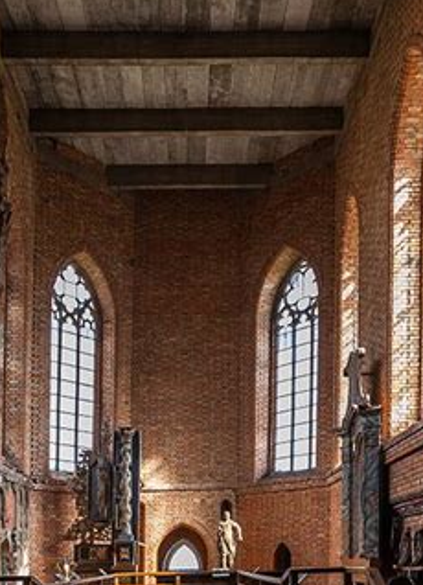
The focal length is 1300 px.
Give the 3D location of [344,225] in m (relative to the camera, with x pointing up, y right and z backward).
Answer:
(1.12, 2.21, -21.62)

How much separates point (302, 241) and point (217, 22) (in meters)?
6.73

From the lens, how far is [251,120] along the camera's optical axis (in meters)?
21.5

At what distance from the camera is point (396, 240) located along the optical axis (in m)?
16.3

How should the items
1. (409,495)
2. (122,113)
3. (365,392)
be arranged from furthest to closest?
(122,113)
(365,392)
(409,495)

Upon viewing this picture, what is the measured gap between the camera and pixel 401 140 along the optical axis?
16.2m

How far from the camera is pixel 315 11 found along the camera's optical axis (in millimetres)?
18015

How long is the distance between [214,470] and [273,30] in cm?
1025

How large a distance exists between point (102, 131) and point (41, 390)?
5030mm

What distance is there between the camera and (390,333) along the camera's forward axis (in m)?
16.4

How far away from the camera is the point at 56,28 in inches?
726

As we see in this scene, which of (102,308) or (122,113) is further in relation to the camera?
(102,308)

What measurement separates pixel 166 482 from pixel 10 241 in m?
7.55

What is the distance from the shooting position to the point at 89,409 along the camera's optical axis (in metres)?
25.3

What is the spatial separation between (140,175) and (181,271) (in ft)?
7.72

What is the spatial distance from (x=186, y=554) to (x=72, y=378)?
4.48 metres

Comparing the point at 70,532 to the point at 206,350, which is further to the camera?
the point at 206,350

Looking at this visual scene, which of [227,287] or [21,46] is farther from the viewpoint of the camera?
[227,287]

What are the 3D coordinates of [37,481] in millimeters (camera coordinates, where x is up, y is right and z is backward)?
(-3325, -3066, -22825)

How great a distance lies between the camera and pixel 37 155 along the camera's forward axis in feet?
75.9

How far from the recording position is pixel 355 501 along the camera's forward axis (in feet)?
57.5

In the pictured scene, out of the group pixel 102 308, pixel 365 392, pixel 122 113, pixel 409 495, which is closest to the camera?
pixel 409 495

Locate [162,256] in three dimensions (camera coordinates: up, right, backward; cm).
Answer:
(73, -99, -2632)
